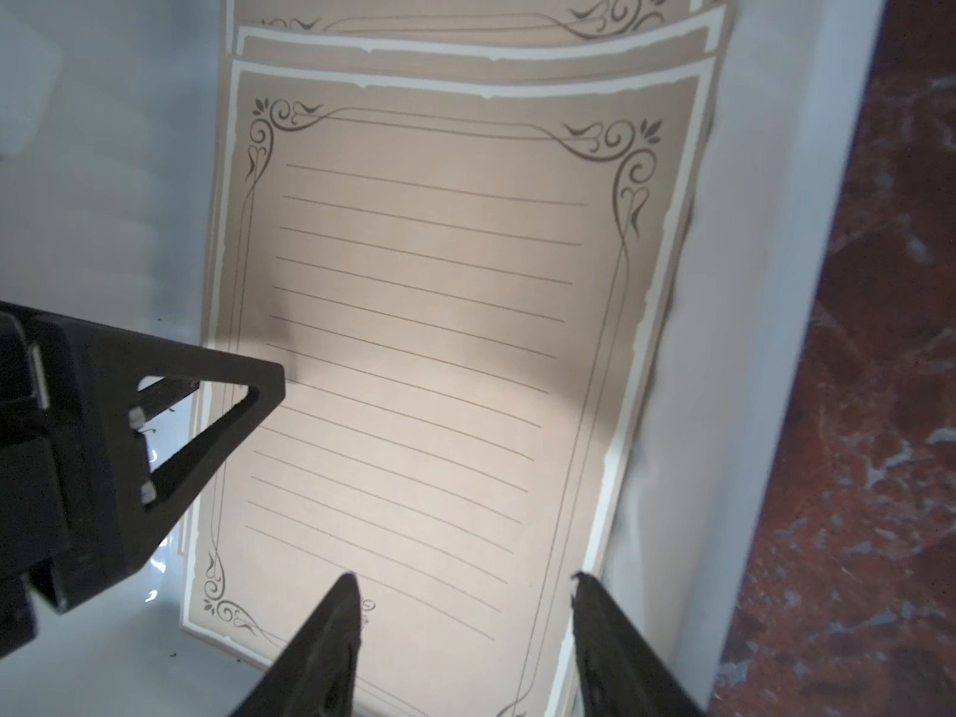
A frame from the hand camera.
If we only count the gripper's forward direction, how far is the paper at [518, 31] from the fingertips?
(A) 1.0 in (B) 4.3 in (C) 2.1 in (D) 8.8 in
B
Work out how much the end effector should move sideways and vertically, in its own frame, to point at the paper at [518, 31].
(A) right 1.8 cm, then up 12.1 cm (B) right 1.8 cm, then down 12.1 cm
A
